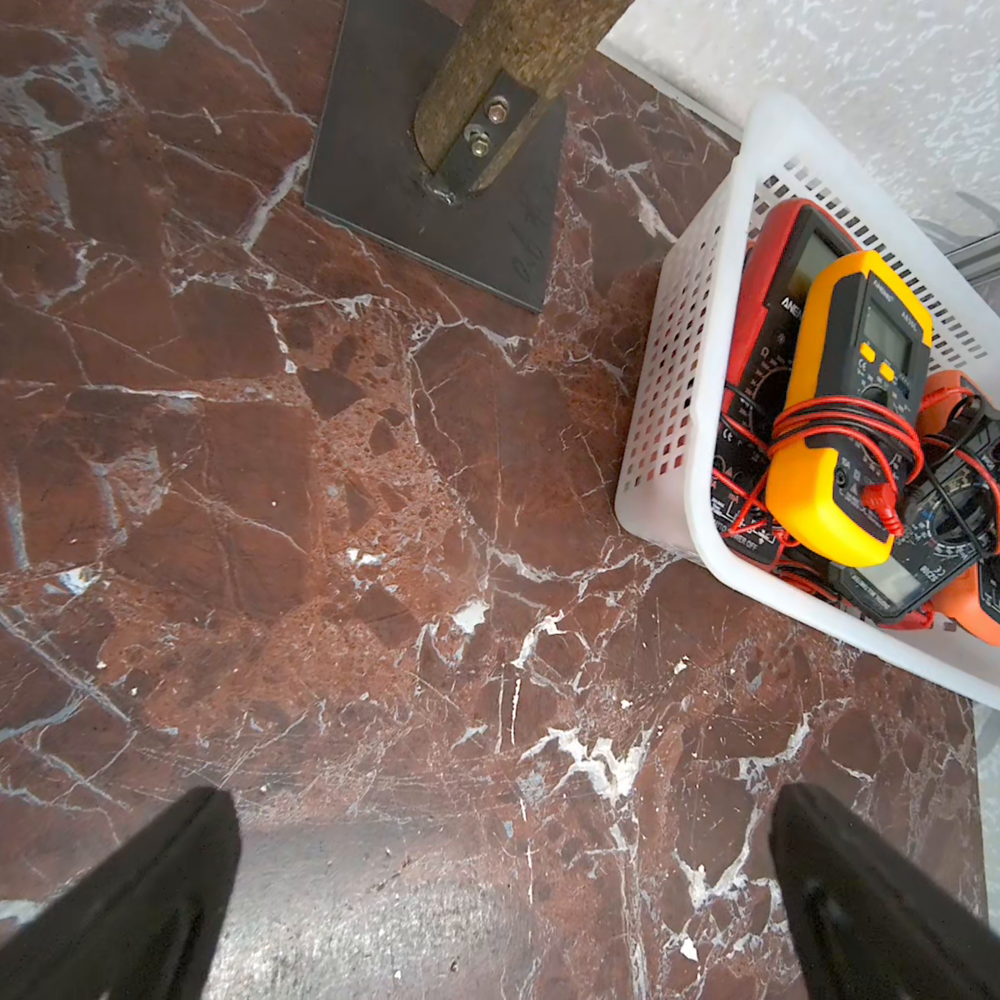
**Question:** For someone standing in front of the camera and facing it, is the white perforated basket located at <792, 161> to their right or left?
Options: left | right
**Answer:** left

**Question:** Of two statements, 'the multimeter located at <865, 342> is left of the centre' and 'the multimeter is right of the centre', which is false, the first or the second?
Options: the second | the first
**Answer:** the first

